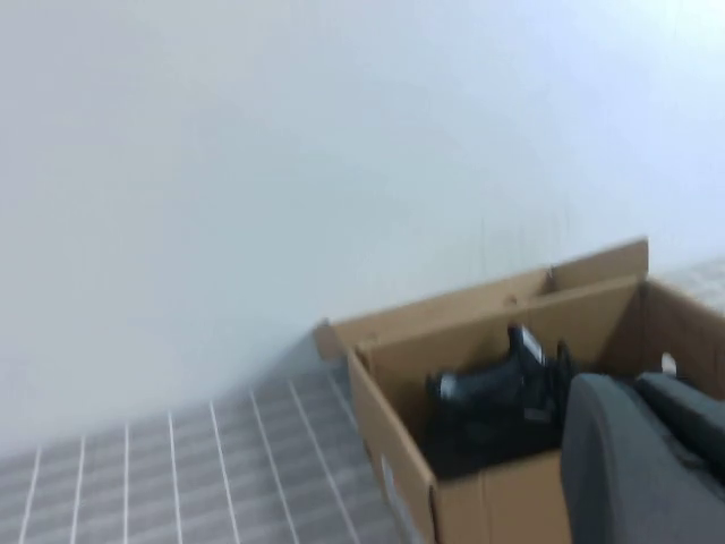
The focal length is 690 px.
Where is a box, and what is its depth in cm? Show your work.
Location: (628, 260)
Edge pixels: (316, 343), (647, 257)
Apparent size = sqrt((647 - 316)**2 + (343 - 257)**2) = 342 px
Real size ~ 38.4 cm
Distance = focal length * real size / apparent size = 690 * 38.4 / 342 = 77.5 cm
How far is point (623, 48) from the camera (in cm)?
82.9
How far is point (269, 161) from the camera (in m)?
0.76
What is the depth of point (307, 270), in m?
0.81
